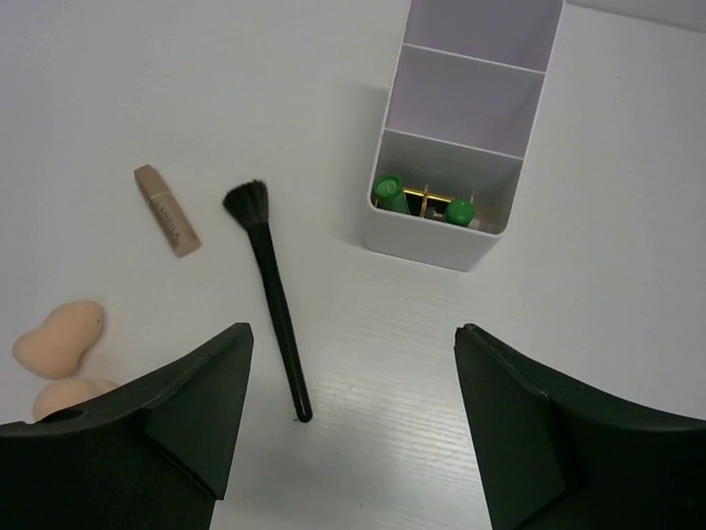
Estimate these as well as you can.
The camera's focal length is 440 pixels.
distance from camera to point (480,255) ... 31.1 centimetres
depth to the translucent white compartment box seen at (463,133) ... 33.6 centimetres
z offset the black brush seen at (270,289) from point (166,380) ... 22.8 centimetres
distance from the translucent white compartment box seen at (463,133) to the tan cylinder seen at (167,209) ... 23.7 centimetres
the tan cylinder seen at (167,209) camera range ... 33.2 centimetres
